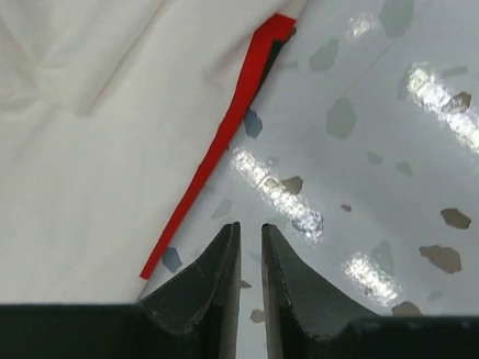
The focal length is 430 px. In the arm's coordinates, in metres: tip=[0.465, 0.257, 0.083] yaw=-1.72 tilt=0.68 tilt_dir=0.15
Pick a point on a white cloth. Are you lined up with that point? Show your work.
White cloth: pixel (77, 192)
Spot straight below the gripper: (283, 187)
Gap right in the picture ≈ -0.120 m
Gap up in the picture ≈ -0.010 m
Picture right, in the arm's axes = (cos(yaw), sin(yaw)) = (cos(-1.72), sin(-1.72)) = (-0.149, -0.989)
Picture up, in the arm's axes = (-sin(yaw), cos(yaw)) = (0.989, -0.149)
Move = gap right · picture right + gap up · picture up = -0.120 · (-0.149, -0.989) + (-0.010) · (0.989, -0.149) = (0.008, 0.120) m
Target = tip + move = (0.465, 0.257) + (0.008, 0.120) = (0.473, 0.377) m
Length of the move = √(0.008² + 0.120²) = 0.120 m
Lined up (within 0.02 m)? 0.120 ≥ 0.02, so no
